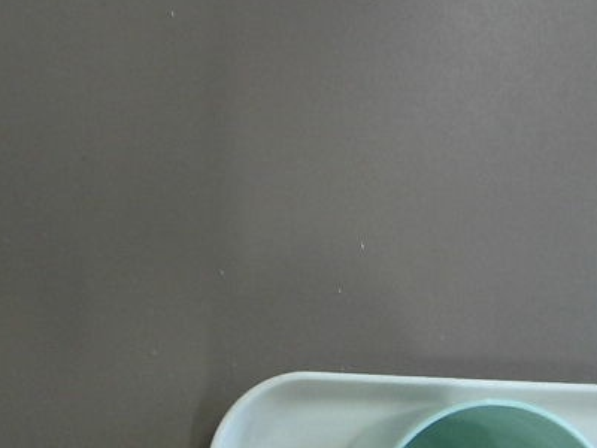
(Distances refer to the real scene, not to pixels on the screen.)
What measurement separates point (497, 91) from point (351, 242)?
9.1 cm

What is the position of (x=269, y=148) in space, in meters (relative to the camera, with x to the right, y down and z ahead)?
(-0.012, -0.030, 0.276)

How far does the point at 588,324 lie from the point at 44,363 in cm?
21.0

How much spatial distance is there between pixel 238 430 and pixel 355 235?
86 millimetres

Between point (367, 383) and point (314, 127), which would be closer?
point (367, 383)

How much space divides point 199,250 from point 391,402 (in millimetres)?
93

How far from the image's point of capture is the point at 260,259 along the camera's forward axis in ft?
0.879

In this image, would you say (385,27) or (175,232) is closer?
(175,232)

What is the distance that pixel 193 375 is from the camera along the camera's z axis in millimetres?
258

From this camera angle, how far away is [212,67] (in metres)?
0.279

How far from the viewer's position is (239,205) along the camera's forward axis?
0.888 ft

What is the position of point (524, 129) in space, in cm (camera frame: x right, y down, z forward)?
(9.5, -4.0, 29.0)

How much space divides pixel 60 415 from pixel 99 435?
0.61 inches

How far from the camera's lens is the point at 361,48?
0.288m

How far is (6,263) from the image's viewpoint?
256 mm

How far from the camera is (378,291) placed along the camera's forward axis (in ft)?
0.890

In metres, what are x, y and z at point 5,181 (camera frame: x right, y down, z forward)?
(-0.111, -0.016, 0.261)

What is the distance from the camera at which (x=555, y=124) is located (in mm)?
292

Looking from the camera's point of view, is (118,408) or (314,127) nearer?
(118,408)

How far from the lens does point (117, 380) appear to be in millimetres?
254

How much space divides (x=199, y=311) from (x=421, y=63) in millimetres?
137
